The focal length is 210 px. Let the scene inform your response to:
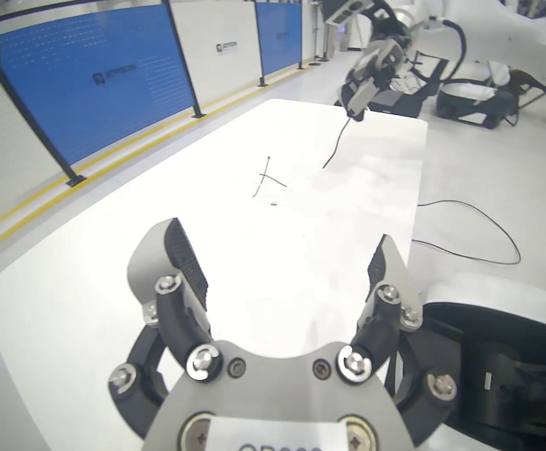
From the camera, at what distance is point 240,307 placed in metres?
0.269

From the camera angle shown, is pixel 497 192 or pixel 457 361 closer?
pixel 457 361

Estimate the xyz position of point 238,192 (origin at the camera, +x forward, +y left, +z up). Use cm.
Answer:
(43.2, 8.1, 7.0)

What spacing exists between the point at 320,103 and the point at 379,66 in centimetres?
261.5

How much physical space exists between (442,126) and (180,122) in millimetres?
2712

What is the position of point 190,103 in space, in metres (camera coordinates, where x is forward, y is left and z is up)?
(2.272, 0.993, 1.402)

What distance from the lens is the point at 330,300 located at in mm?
269

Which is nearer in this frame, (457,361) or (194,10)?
(457,361)

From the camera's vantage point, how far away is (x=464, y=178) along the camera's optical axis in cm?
130.6

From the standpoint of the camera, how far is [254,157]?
523 millimetres

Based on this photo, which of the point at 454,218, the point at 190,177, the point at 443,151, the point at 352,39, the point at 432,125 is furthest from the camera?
the point at 352,39

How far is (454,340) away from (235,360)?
0.738m

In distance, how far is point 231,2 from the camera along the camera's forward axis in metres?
2.215

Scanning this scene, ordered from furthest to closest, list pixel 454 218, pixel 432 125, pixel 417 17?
pixel 432 125, pixel 454 218, pixel 417 17

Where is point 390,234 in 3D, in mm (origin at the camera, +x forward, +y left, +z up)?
(333, -186, -14)

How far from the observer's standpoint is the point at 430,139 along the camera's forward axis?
5.495 ft

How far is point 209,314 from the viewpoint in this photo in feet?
0.868

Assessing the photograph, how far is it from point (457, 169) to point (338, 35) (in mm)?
4149

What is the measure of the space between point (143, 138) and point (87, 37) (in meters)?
0.859

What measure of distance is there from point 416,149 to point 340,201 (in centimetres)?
29.3

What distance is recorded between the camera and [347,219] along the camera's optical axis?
0.362 m

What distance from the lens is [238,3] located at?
7.520 ft

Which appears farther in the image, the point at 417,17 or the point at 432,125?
the point at 432,125
